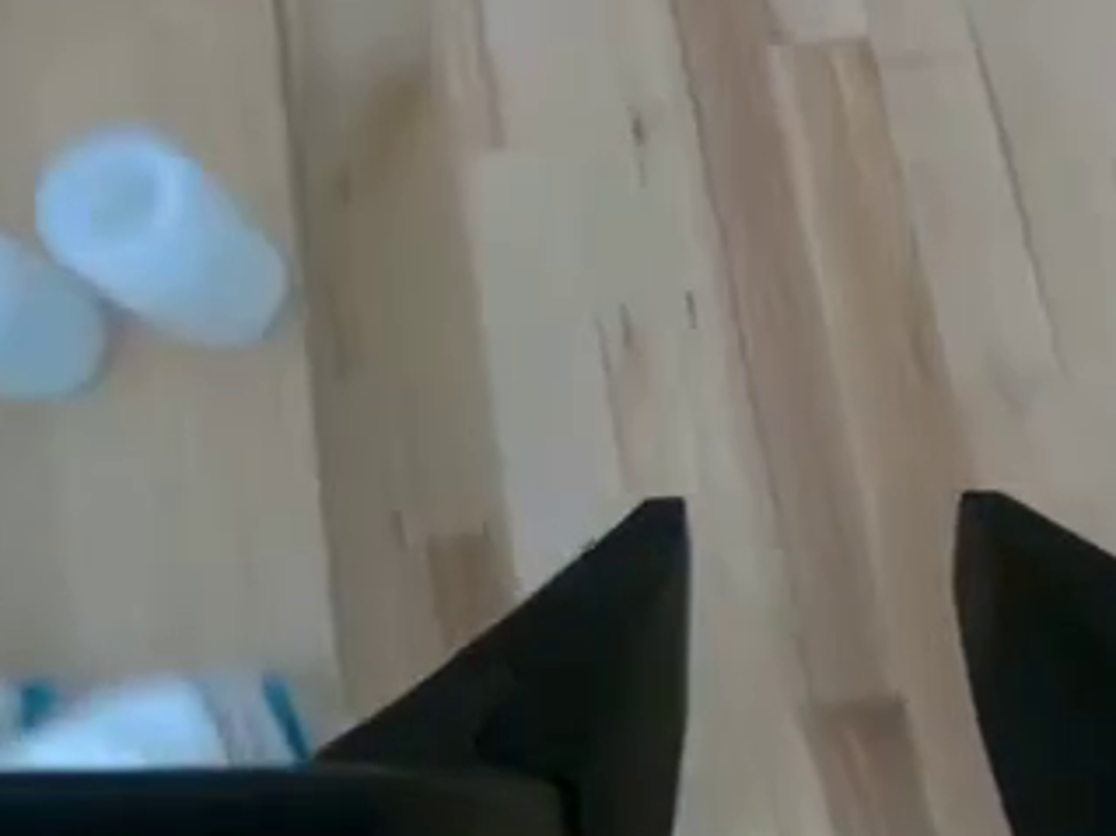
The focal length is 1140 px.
Let me know the depth of the bottles.
Answer:
9.4 inches.
Figure out the length of one of the bottles.
Answer:
2.5 inches.
